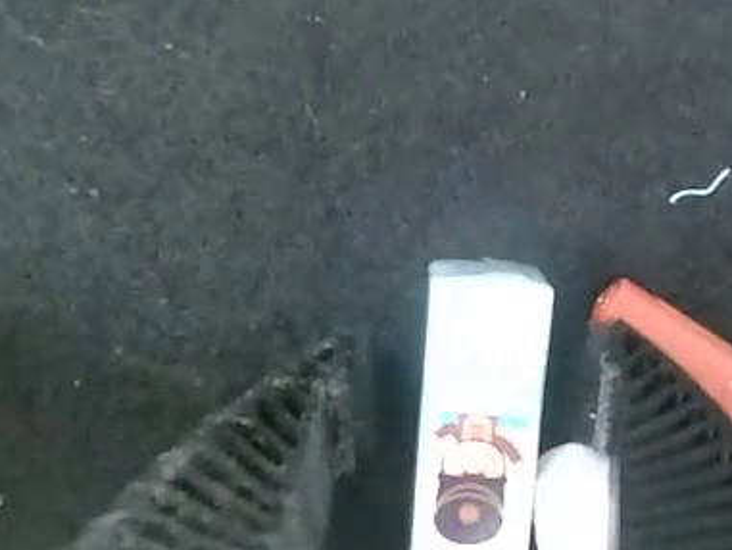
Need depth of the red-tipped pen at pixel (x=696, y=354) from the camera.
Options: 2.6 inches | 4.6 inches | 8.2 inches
4.6 inches
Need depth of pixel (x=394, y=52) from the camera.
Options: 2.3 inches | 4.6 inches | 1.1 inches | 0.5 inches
4.6 inches
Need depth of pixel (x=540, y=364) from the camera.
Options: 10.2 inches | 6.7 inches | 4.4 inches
4.4 inches
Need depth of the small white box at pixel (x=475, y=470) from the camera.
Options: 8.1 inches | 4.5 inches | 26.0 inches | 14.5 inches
4.5 inches
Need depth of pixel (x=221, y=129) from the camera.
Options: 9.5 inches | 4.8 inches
4.8 inches
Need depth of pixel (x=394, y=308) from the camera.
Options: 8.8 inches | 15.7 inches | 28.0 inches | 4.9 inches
4.9 inches
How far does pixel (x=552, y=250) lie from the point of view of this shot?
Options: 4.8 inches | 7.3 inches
4.8 inches
